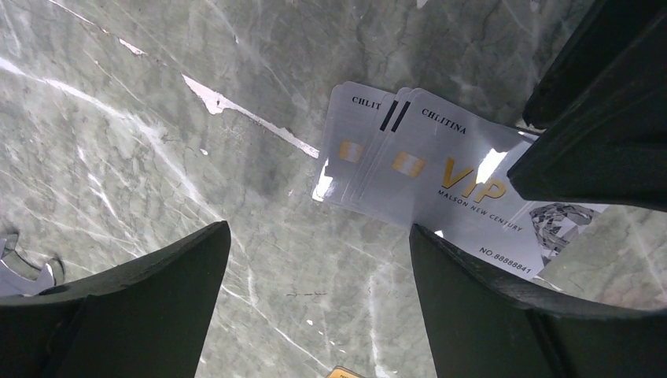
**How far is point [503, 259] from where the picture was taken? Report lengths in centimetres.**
About 15.2 cm.

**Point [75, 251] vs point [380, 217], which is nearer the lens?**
Point [380, 217].

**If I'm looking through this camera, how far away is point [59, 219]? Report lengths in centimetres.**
About 20.1 cm.

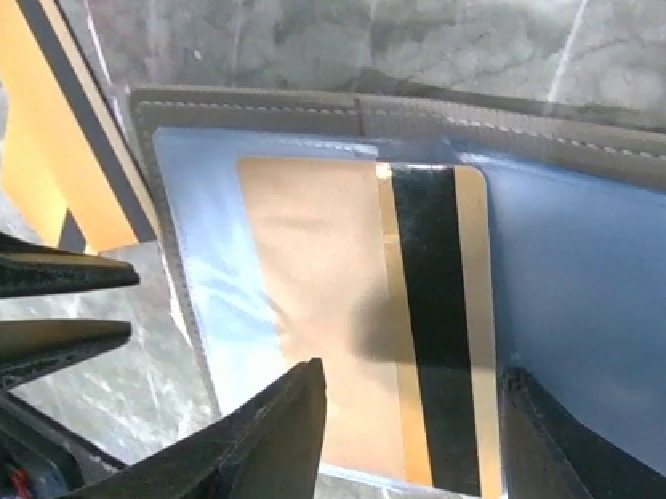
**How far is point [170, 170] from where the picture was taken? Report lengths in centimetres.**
About 15.9 cm.

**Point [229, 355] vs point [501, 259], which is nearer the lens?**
Point [501, 259].

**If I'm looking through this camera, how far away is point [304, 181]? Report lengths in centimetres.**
About 14.3 cm.

